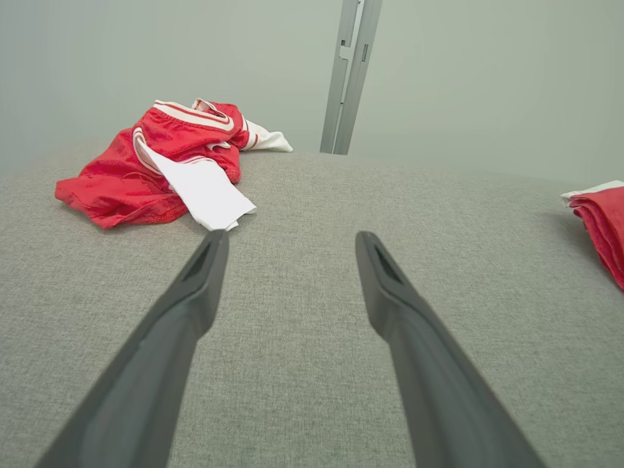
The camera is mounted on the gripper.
Input: Work out whether point (472, 333) or point (103, 413) is the more distant one.
Output: Point (472, 333)
Input: Given point (548, 225) and point (186, 338), return the one closer to the camera.
Output: Point (186, 338)
Input: Let me know the depth of point (341, 38). A rough figure will do.
Output: About 68 cm
Input: Depth check: which is nearer the camera, point (363, 207) or point (197, 108)?
Output: Point (363, 207)
Input: Give the 3D distance separating point (363, 207) and point (197, 108). A rough figure will do.
Output: About 30 cm
